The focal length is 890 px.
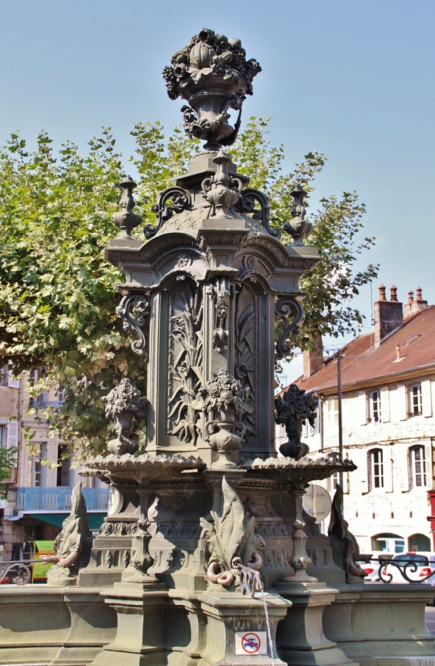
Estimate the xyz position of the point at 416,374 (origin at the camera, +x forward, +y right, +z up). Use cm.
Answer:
(3609, 811, -170)

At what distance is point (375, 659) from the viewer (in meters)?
8.16

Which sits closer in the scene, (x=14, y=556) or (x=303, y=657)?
(x=303, y=657)

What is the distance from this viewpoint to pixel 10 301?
14.7m

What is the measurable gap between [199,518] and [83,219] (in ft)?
28.7

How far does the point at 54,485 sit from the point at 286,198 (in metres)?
23.7

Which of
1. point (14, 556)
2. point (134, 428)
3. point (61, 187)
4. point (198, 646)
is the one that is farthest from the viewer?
point (14, 556)

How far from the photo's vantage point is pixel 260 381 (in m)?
9.13

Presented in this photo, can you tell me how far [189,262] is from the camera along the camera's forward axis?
351 inches

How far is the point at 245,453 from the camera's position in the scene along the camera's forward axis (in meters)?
8.74

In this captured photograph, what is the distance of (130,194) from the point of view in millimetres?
9453

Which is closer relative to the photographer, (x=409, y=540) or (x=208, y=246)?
(x=208, y=246)

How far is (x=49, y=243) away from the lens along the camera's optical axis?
606 inches

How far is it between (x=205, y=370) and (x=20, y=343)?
25.4 ft

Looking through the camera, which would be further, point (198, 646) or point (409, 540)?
point (409, 540)

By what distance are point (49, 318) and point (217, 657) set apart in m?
8.63

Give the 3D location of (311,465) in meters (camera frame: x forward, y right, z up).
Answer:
(8.09, 0.86, -1.21)

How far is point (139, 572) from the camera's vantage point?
7.88m

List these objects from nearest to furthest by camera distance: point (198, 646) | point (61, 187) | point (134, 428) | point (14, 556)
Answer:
point (198, 646), point (134, 428), point (61, 187), point (14, 556)

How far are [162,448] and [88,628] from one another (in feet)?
5.89

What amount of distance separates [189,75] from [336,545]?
515 cm

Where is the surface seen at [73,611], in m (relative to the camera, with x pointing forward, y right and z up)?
(8.22, -1.33, -2.58)

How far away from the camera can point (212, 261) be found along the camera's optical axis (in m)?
8.57
